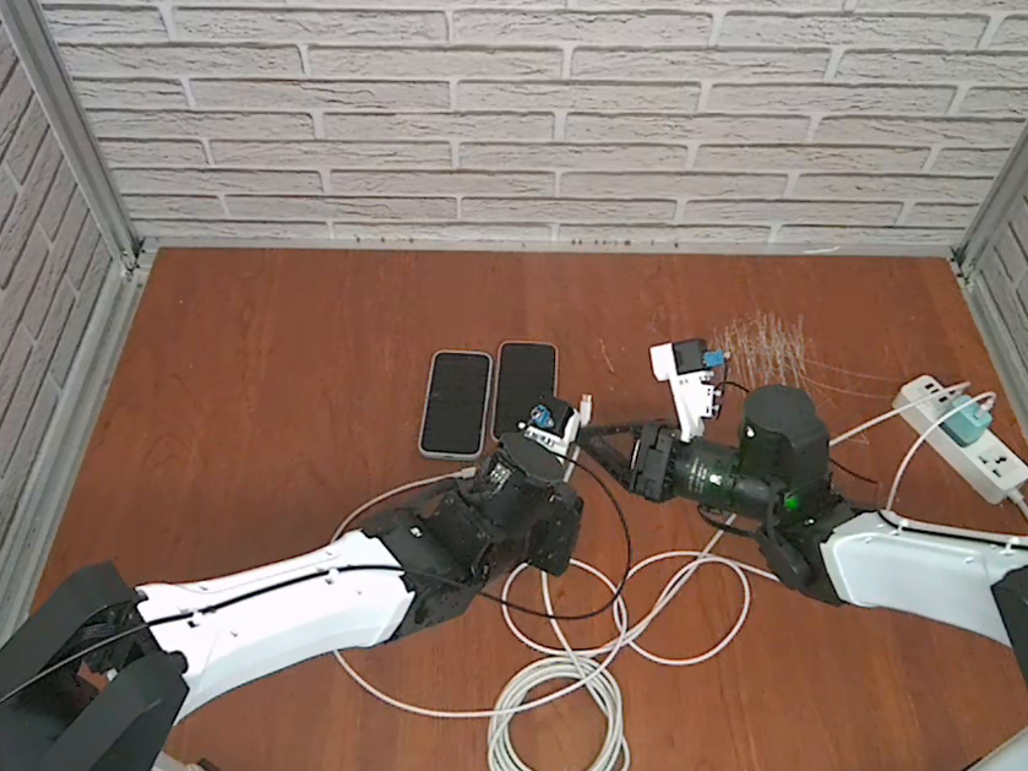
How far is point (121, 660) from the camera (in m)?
0.479
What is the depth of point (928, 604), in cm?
58.8
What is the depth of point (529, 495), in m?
0.653
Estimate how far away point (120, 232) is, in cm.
122.0
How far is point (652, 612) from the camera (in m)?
0.902
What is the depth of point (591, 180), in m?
1.176
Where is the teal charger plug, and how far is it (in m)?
(966, 425), 0.975 m
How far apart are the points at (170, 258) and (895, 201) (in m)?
0.995
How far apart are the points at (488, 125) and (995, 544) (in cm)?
75.9
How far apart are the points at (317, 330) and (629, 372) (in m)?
0.402
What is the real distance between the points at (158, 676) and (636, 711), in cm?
54.0
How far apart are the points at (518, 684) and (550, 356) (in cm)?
40.3
